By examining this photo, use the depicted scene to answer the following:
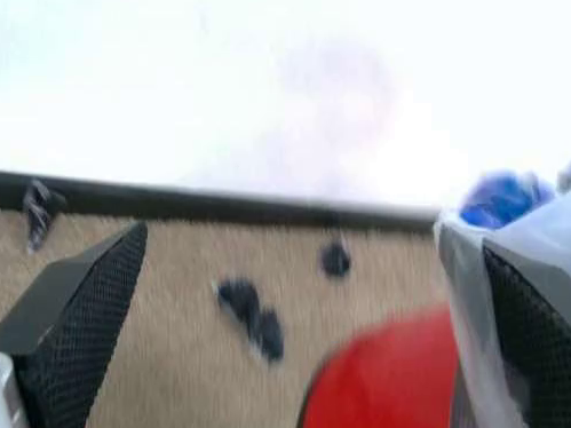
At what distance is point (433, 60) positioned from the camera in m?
0.42

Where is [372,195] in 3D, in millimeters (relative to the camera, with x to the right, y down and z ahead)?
(132, -20, 576)

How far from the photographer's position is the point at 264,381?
1.560 feet

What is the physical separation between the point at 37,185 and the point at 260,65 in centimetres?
27.9

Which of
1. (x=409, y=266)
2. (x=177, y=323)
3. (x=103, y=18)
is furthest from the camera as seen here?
(x=409, y=266)

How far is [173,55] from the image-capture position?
354mm

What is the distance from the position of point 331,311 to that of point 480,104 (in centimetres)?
28.6

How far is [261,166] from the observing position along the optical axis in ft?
1.59

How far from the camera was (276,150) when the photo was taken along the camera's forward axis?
1.542 ft

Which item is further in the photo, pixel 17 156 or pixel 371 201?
pixel 371 201

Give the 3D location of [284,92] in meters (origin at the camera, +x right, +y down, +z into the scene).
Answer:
(-0.002, -0.099, 0.411)

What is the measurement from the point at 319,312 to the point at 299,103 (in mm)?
241

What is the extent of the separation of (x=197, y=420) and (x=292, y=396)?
12.7 centimetres

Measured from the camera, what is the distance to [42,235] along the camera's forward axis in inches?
16.96

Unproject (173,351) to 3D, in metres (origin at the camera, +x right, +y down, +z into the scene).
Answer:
(-0.138, 0.128, 0.445)

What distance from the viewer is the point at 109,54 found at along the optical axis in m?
0.34

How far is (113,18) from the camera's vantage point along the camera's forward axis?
31.9 cm

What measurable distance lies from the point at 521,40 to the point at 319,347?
369 millimetres

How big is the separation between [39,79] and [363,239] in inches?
19.09

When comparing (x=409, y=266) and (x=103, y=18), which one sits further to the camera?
(x=409, y=266)

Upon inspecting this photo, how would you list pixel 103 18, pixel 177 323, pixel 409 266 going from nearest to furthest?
1. pixel 103 18
2. pixel 177 323
3. pixel 409 266

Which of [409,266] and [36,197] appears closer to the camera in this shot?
[36,197]

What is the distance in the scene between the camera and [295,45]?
0.38 metres
